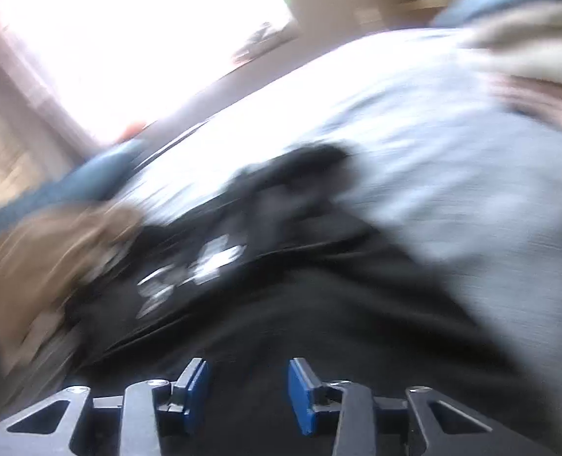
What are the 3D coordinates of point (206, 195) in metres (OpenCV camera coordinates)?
(-0.137, -0.061, 0.672)

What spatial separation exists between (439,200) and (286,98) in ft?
2.783

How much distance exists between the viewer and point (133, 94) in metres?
2.444

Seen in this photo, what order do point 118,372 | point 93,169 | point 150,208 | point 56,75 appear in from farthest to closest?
point 56,75 → point 93,169 → point 150,208 → point 118,372

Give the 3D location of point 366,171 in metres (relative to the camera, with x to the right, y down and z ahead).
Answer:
(0.099, -0.066, 0.414)

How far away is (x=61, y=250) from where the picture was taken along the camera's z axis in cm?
67.7

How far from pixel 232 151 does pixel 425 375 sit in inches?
29.26

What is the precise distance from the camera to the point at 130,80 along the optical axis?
7.854 ft

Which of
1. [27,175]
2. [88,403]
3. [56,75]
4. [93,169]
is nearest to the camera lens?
[88,403]

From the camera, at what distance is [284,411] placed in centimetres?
20.6

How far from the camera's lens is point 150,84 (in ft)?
7.962

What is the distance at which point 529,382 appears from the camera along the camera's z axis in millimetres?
143

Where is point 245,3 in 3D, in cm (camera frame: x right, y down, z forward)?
(-20.0, -155.3, 215.2)

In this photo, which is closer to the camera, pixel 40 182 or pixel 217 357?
pixel 217 357

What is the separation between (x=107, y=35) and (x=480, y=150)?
2742 millimetres

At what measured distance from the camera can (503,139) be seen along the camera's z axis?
321 mm

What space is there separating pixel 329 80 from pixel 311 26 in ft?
4.641

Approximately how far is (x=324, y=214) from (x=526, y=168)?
203 millimetres

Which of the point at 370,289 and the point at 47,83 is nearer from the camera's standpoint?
the point at 370,289

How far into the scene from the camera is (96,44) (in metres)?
2.229

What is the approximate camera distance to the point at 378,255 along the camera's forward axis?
0.276 metres

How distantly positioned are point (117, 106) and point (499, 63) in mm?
2708

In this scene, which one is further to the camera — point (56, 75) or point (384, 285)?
point (56, 75)
